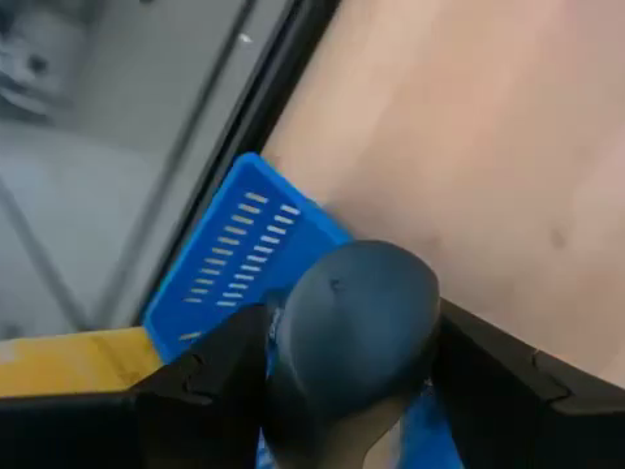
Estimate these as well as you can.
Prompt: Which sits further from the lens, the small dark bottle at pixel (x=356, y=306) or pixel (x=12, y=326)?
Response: pixel (x=12, y=326)

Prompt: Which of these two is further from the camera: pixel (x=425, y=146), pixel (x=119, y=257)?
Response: pixel (x=119, y=257)

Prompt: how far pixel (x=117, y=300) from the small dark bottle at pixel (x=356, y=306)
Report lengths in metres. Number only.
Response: 1.83

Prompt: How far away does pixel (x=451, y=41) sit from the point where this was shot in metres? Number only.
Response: 0.21

